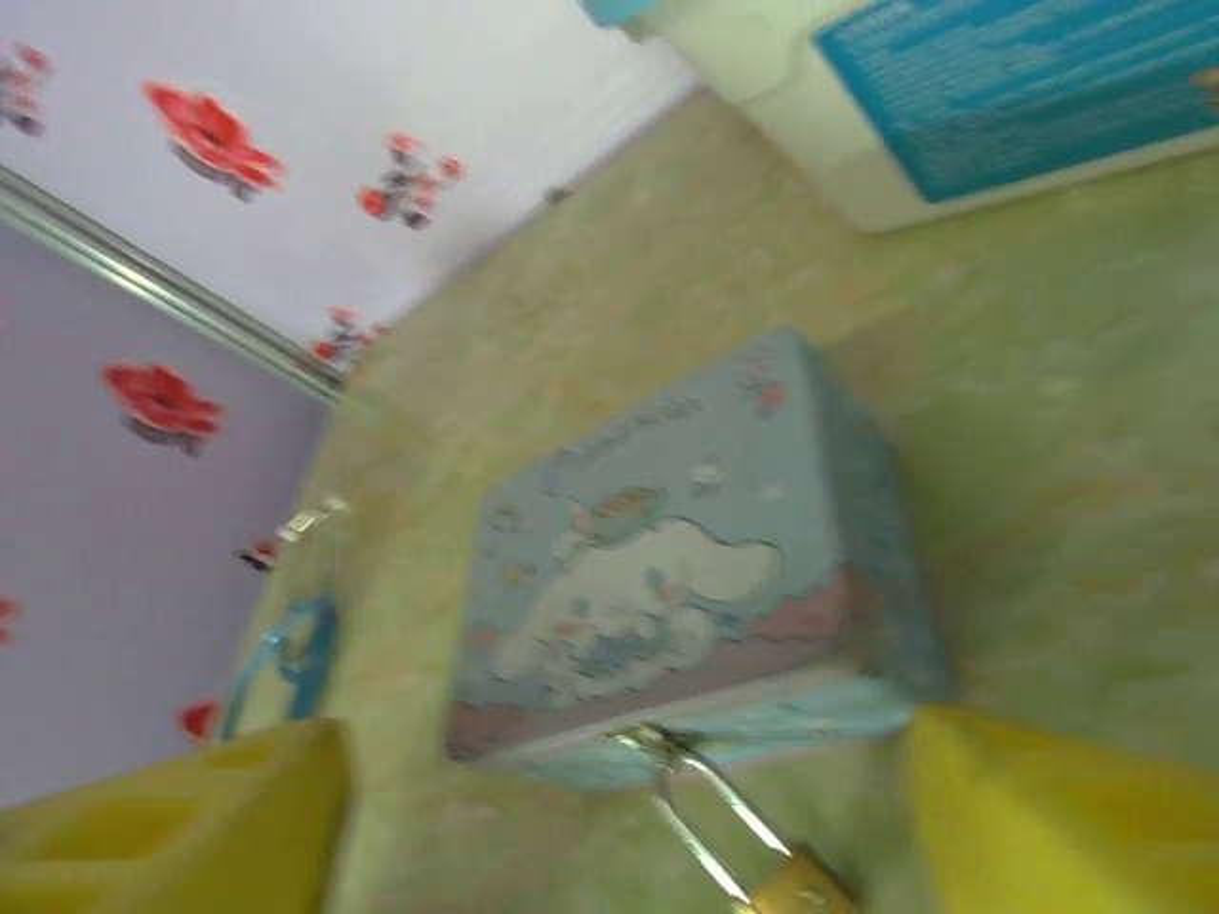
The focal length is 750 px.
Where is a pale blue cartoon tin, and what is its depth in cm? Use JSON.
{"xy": [699, 570], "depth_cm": 24.0}
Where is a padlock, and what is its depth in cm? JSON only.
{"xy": [802, 886], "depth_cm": 22.5}
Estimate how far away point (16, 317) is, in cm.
69.9
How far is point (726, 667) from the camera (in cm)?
21.5
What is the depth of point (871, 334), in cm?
33.9
